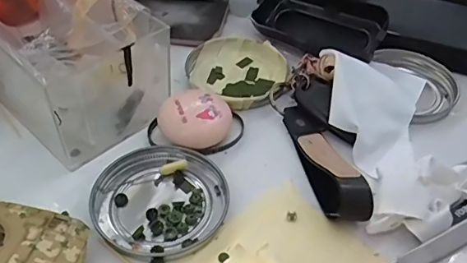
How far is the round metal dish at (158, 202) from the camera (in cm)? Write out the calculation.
Edges: (88, 202), (229, 202)
Real size: about 8.5 cm
Size in the image = 229 - 88 = 141 px
Focal length: about 480 px
Depth = focal length * real size / size in the image = 480 * 8.5 / 141 = 28.9 cm
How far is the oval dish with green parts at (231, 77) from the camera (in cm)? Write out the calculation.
Edges: (185, 71), (289, 71)
Real size: about 8.2 cm
Size in the image = 289 - 185 = 104 px
Depth = focal length * real size / size in the image = 480 * 8.2 / 104 = 37.8 cm
